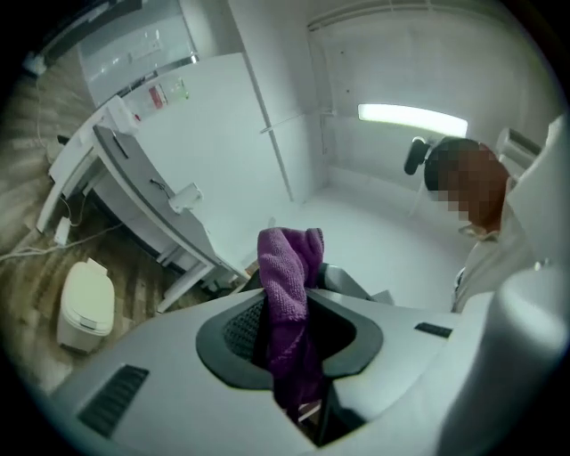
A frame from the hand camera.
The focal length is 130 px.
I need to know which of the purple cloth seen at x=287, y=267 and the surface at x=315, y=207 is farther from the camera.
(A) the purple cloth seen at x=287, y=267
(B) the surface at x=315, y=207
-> B
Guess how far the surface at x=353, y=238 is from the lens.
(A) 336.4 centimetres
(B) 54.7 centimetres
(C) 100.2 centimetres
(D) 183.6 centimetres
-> D
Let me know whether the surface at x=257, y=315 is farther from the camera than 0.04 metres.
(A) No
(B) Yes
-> B
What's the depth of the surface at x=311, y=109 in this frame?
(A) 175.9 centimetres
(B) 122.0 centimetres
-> A
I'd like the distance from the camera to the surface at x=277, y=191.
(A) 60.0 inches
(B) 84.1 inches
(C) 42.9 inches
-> B
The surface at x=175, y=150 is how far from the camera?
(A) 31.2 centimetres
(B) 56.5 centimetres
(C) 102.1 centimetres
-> C
